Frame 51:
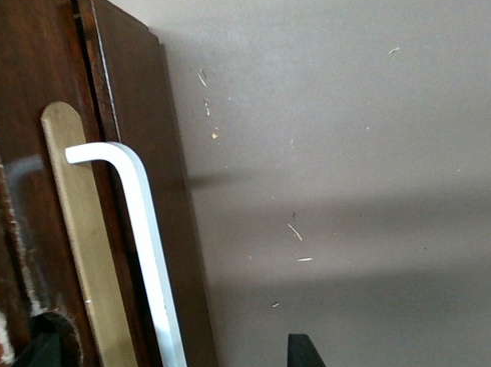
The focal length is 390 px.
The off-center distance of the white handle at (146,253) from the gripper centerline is 0.5 inches to the left.
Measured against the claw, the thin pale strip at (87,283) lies left.
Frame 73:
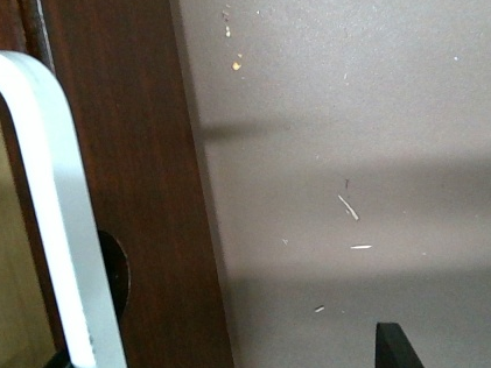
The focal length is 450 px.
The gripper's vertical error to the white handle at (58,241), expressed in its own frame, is 1.8 inches up.
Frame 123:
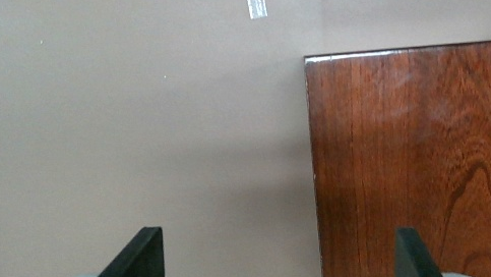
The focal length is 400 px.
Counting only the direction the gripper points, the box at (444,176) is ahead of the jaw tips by 8.0 inches.
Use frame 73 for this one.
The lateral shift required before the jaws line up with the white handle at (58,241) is 1.7 inches to the left.
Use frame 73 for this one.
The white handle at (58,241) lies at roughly 4.5 inches from the camera.
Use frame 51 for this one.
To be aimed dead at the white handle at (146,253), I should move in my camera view up.
